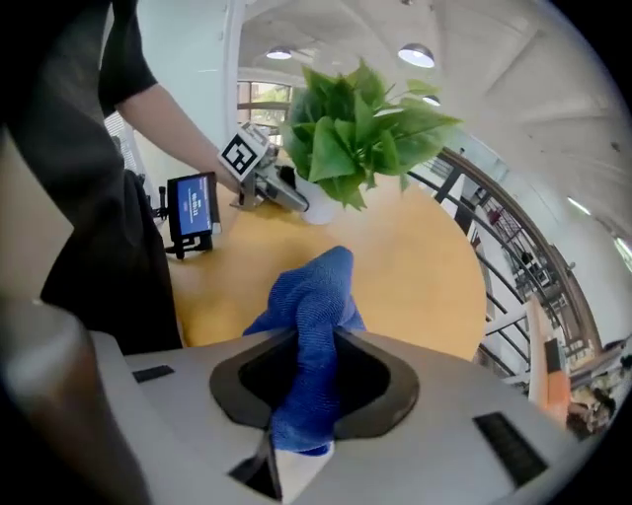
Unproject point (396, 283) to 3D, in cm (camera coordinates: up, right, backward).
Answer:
(-6.0, 15.5, -27.0)

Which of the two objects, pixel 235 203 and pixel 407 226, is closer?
pixel 235 203

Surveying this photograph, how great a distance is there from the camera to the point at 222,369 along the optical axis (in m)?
0.045

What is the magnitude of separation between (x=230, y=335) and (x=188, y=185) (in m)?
0.261

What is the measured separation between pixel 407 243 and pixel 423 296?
0.143 m

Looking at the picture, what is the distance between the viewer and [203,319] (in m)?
0.176

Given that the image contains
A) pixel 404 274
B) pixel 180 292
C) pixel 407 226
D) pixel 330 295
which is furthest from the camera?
pixel 407 226

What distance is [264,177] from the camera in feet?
0.772

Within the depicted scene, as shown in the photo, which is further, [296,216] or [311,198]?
[296,216]

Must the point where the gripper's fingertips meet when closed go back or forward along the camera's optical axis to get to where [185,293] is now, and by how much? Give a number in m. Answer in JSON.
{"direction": "forward", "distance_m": 0.082}

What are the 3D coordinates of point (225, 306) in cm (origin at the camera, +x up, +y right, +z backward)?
(-7.9, -13.6, -19.4)

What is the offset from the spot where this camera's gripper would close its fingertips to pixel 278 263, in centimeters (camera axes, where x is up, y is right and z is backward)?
(3.5, -5.9, -14.4)

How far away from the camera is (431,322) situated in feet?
0.760

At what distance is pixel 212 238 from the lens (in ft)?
0.838

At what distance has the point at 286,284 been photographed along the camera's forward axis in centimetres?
10.9

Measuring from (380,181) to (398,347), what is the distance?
24.65 inches

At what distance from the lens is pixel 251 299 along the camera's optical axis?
20.8 centimetres

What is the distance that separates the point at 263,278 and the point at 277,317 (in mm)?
141

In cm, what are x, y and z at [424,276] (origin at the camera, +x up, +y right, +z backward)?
(-5.3, 24.1, -29.3)

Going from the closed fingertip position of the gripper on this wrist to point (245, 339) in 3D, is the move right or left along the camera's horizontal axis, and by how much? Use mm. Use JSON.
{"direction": "left", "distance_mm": 34}

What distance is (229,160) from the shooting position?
209 mm

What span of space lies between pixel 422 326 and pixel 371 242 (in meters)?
0.202

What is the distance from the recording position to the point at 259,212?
315 millimetres

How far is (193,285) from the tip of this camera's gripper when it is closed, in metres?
0.216

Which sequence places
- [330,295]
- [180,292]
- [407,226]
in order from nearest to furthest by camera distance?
[330,295]
[180,292]
[407,226]

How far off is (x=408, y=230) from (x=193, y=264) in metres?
0.512
